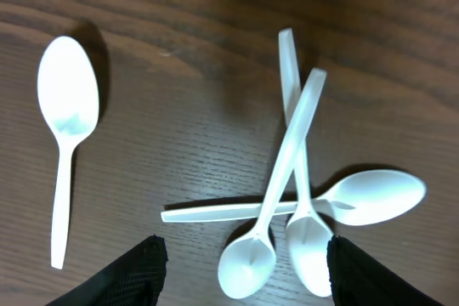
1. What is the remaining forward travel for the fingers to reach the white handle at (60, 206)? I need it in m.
0.085m
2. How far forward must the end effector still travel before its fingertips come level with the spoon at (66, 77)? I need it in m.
0.087m
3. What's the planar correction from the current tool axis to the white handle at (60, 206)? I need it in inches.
left 5.0in and down 1.8in
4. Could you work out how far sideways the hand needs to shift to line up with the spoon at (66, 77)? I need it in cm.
left 9.9cm
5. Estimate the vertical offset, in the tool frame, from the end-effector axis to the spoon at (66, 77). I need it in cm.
up 4.2cm
